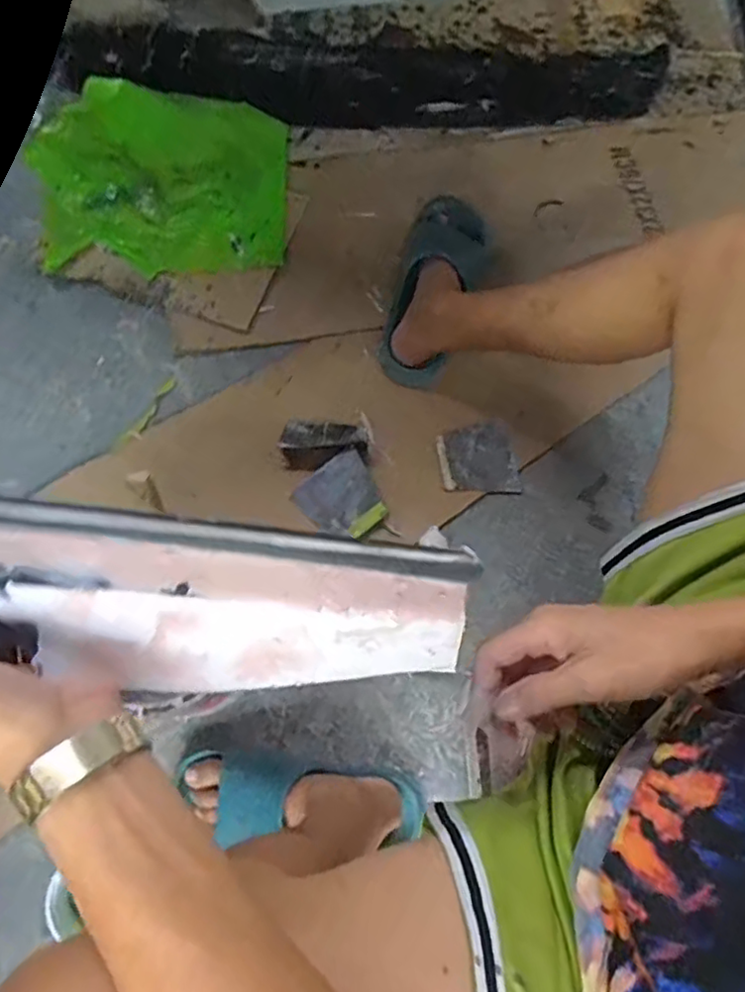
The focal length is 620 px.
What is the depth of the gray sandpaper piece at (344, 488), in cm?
77.6
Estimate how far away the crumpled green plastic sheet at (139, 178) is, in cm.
90.6
